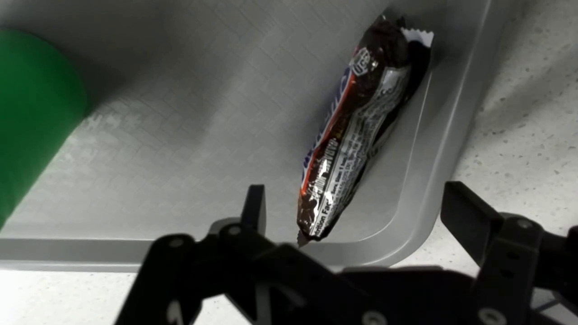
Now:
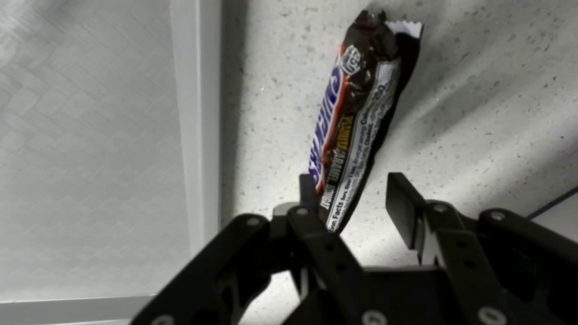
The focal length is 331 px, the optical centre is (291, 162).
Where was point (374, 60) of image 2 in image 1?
moved
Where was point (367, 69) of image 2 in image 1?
moved
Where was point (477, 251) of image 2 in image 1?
on the gripper
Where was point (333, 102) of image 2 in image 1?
moved
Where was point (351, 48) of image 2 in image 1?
moved
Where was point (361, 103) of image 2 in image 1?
moved
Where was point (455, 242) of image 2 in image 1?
on the gripper
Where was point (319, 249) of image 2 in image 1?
on the gripper
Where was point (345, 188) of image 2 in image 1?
moved
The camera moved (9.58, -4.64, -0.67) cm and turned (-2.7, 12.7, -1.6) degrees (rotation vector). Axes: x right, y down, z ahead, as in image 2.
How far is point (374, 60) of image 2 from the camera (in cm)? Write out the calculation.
Match in image 1: it moved, so can't triangulate
Estimated depth: about 13.2 cm
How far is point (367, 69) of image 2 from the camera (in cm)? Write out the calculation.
Match in image 1: it moved, so can't triangulate
Estimated depth: about 13.5 cm
